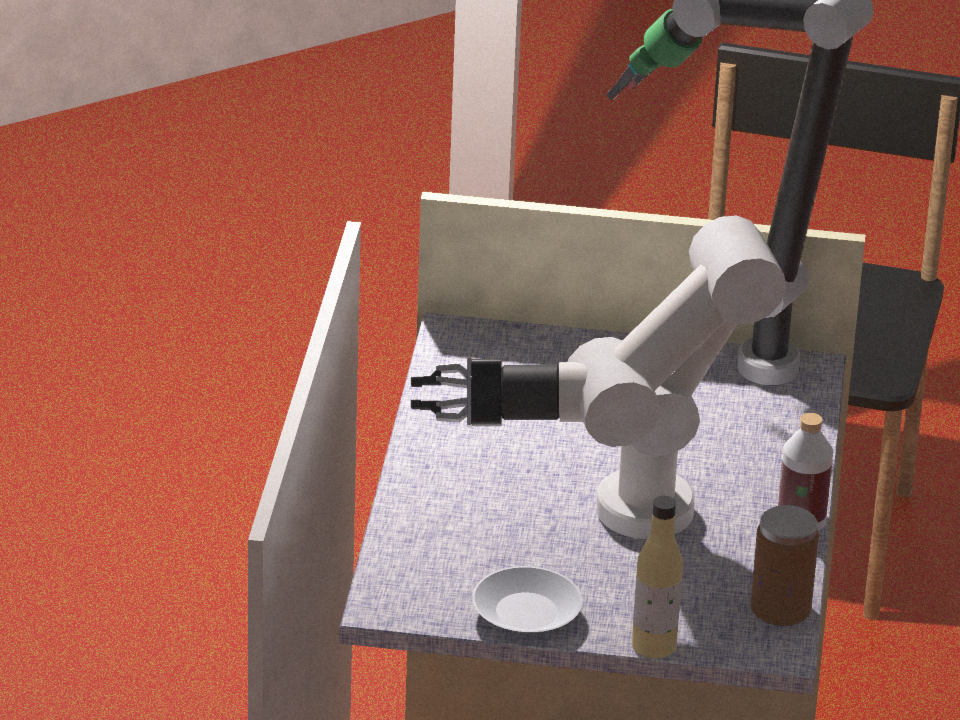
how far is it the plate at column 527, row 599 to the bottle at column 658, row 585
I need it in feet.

0.8 feet

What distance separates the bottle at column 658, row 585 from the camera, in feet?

16.6 feet

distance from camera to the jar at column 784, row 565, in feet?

16.8 feet

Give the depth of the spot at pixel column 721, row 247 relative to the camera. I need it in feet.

17.0 feet

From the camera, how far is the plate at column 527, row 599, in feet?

17.1 feet

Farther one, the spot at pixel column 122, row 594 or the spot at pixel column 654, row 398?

the spot at pixel column 122, row 594

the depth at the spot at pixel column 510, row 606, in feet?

17.1 feet

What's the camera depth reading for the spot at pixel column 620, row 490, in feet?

17.6 feet

